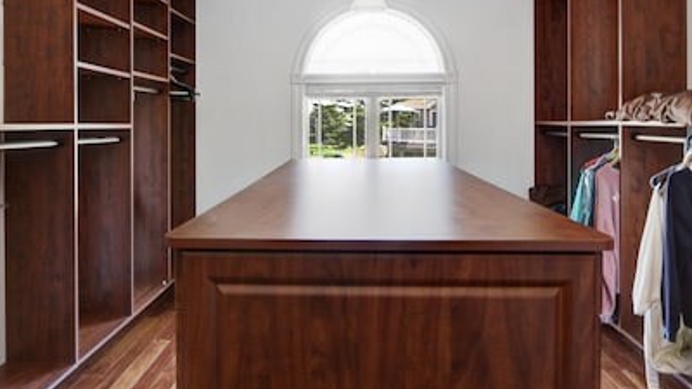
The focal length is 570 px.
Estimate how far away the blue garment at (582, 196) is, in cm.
361.3
